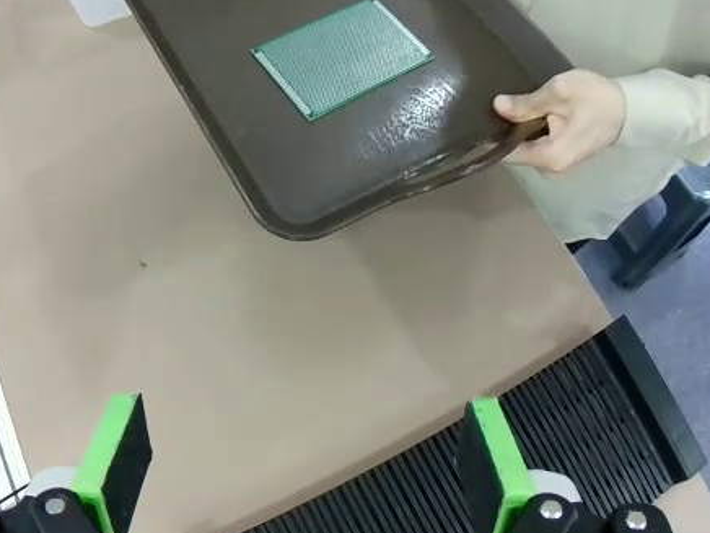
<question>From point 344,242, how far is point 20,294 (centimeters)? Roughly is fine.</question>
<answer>Approximately 35 centimeters.</answer>
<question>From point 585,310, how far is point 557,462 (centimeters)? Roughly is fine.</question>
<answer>Approximately 17 centimeters.</answer>
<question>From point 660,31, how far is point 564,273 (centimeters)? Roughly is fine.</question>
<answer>Approximately 27 centimeters.</answer>
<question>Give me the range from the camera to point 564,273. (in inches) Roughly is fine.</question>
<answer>Approximately 24 inches.</answer>
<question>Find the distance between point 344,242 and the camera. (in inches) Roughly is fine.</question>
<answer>Approximately 24 inches.</answer>
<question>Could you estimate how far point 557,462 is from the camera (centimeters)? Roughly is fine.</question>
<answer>Approximately 51 centimeters.</answer>
